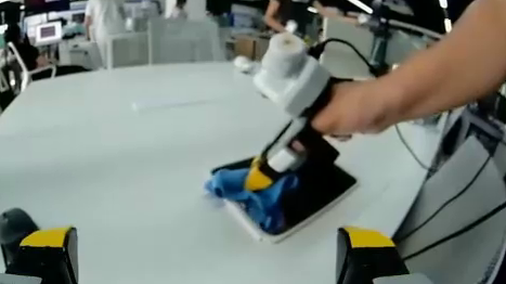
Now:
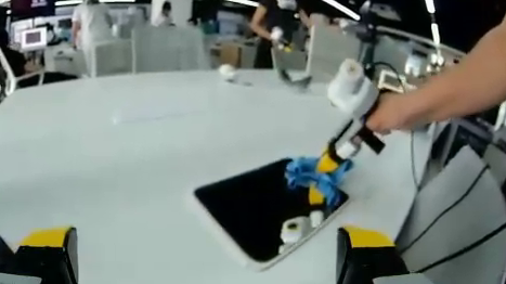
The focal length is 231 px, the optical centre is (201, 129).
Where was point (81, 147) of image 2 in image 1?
[102, 132]
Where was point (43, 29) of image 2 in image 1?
[58, 24]
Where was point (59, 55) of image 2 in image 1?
[74, 49]
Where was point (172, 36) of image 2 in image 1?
[186, 29]
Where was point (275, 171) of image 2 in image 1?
hidden
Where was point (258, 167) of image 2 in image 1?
hidden
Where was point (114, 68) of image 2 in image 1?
[130, 61]
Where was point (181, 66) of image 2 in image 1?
[197, 58]
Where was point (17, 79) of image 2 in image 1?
[30, 73]
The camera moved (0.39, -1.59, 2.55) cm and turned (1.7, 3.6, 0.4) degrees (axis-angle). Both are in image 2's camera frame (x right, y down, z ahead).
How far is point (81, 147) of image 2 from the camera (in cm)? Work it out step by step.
Match in image 1: (102, 132)
Lens distortion: too large to triangulate
Depth ≈ 43.9 cm
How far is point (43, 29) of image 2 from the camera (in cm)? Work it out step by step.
Match in image 1: (58, 24)
Lens distortion: too large to triangulate
Depth ≈ 222.0 cm
